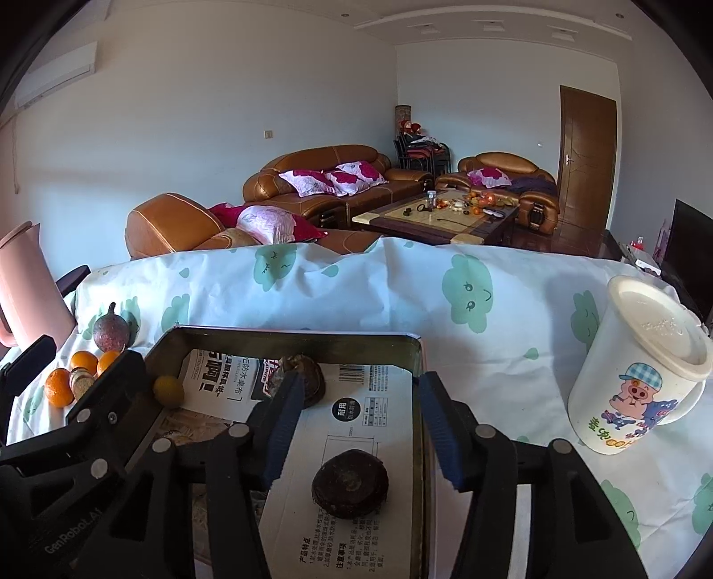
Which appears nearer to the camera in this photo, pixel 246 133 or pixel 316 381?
pixel 316 381

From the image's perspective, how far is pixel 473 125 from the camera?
314.8 centimetres

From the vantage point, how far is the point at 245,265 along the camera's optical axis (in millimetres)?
244

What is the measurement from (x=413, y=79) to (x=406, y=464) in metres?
4.896

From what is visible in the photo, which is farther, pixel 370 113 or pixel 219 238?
pixel 370 113

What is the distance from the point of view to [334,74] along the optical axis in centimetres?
252.6

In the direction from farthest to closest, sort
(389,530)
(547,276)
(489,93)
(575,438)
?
(489,93), (547,276), (575,438), (389,530)

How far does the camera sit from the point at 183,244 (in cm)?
95.1

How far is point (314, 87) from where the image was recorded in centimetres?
242.5

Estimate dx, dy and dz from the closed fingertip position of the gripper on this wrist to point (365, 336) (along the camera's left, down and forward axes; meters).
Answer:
(-0.003, -0.017, 0.045)

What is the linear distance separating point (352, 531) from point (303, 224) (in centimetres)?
147.0

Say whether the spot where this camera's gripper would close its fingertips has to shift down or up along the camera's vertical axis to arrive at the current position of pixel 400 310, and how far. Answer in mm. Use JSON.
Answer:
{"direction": "up", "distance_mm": 34}

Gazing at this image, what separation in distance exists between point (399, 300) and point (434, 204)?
1703 mm

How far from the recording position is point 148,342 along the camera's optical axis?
23.7 centimetres

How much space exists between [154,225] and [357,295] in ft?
3.995

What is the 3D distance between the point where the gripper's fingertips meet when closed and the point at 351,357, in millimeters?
62

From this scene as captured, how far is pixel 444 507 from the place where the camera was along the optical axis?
11.6cm

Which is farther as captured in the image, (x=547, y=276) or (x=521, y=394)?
(x=547, y=276)

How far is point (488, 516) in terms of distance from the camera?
4.0cm

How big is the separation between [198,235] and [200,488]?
3.748 ft

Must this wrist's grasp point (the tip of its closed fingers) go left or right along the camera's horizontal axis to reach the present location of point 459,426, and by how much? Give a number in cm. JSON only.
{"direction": "right", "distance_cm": 3.0}

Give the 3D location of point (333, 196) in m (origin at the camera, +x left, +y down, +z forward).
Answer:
(0.219, -0.905, 2.116)

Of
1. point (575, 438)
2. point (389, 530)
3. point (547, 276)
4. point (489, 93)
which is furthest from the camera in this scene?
point (489, 93)

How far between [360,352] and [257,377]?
0.275 feet

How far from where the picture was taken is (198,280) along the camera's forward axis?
0.806ft

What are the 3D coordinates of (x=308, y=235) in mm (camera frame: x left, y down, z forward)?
(276, -386, 1427)

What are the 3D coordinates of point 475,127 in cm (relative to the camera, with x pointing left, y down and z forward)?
(-170.2, -265.3, 314.2)
